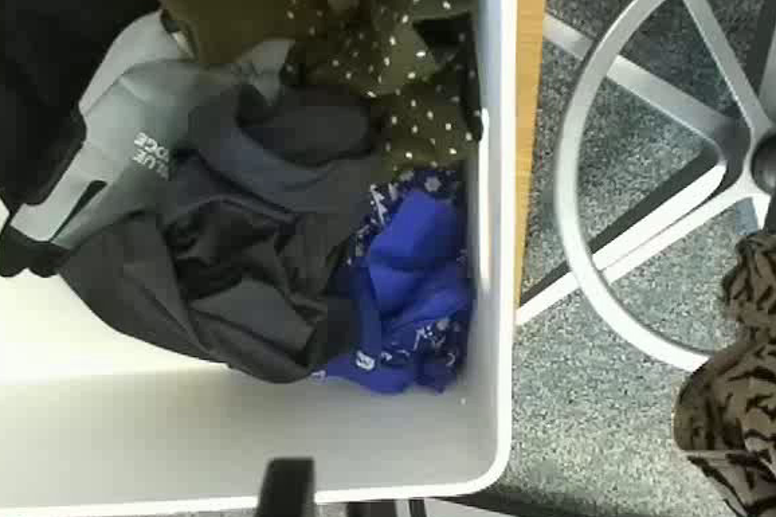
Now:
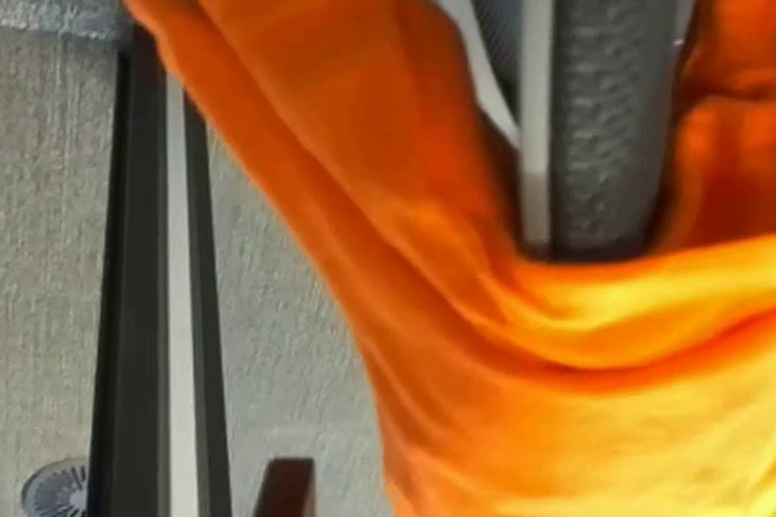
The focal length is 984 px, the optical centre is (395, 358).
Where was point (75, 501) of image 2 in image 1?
out of view
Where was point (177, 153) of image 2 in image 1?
out of view
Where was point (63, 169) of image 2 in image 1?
out of view
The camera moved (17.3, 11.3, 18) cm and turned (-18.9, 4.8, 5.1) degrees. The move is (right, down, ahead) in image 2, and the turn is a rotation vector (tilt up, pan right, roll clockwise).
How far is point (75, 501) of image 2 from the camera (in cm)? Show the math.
In image 1: out of view, so can't triangulate
Estimated depth ≈ 190.9 cm
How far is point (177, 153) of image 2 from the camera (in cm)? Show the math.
In image 1: out of view, so can't triangulate
Estimated depth ≈ 108.4 cm
